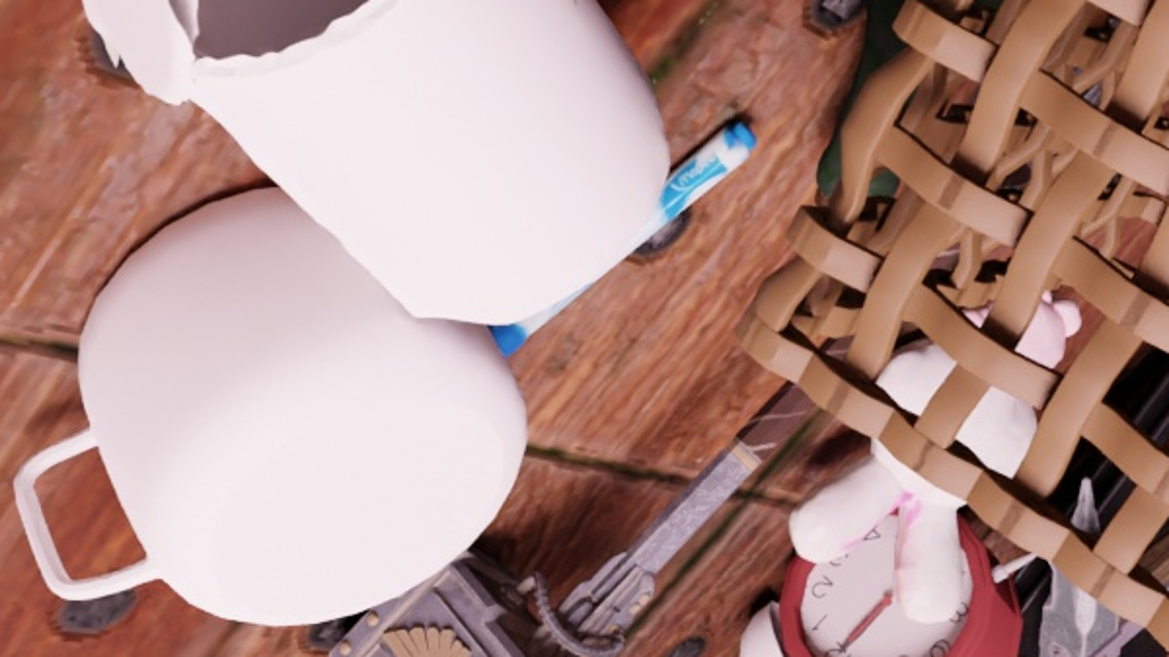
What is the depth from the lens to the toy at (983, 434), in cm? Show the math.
Edges: (1050, 294), (916, 623)
Actual size across the line of sight ≈ 12.4 cm
Size in the image = √((1050 − 916)² + (623 − 294)²) = 355 px
Focal length ≈ 1790 px
Depth = focal length × actual size / size in the image = 1790 × 12.4 / 355 = 62.5 cm
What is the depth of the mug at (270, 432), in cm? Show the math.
Edges: (16, 474), (519, 474)
Actual size across the line of sight ≈ 12.0 cm
Size in the image = 519 − 16 = 503 px
Depth = focal length × actual size / size in the image = 1790 × 12.0 / 503 = 42.7 cm
